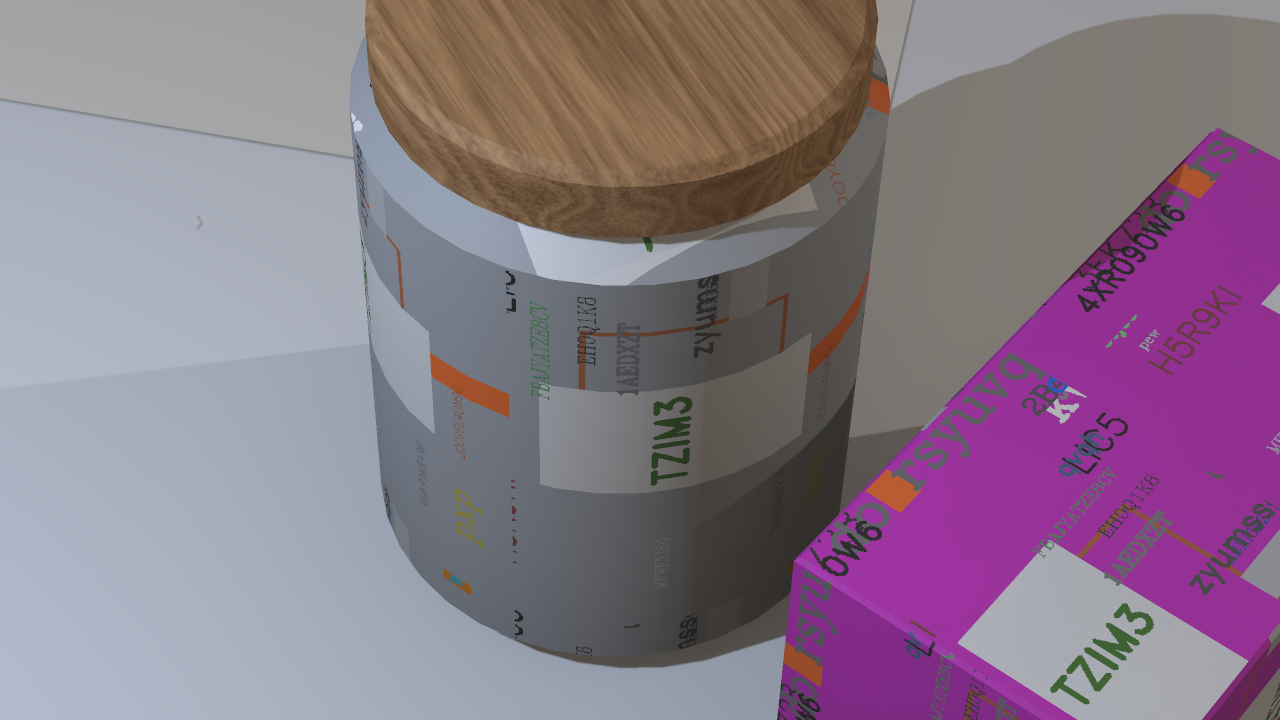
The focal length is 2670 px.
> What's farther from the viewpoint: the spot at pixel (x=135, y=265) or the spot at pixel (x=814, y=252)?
spot at pixel (x=135, y=265)
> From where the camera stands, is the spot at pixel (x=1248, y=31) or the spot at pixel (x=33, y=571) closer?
spot at pixel (x=33, y=571)
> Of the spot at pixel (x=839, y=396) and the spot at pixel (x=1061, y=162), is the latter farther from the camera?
yes
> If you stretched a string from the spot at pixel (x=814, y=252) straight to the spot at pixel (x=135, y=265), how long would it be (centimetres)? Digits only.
18.8
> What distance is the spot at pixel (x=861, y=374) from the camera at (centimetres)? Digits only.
54.3
